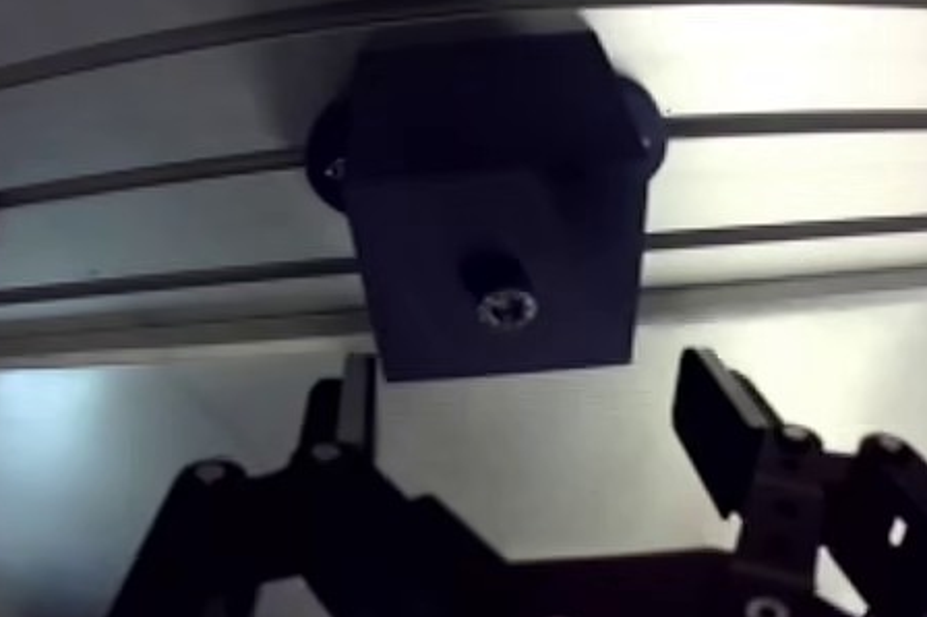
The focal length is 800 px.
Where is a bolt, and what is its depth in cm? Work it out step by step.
Pixel: (510, 307)
Endpoints: (476, 309), (536, 309)
Apparent size = 536 - 476 = 60 px
Actual size ≈ 1.6 cm
Distance from the camera = focal length * actual size / apparent size = 800 * 1.6 / 60 = 21.3 cm
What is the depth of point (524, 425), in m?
0.350
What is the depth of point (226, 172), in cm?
27.4
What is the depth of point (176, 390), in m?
0.342
